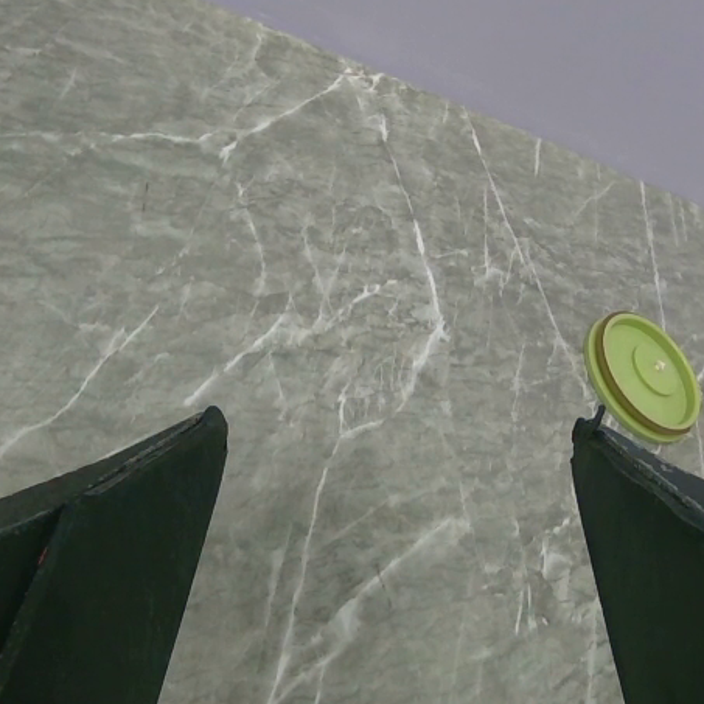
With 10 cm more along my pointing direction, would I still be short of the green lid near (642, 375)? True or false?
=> true
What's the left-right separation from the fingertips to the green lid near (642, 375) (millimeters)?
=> right: 180 mm
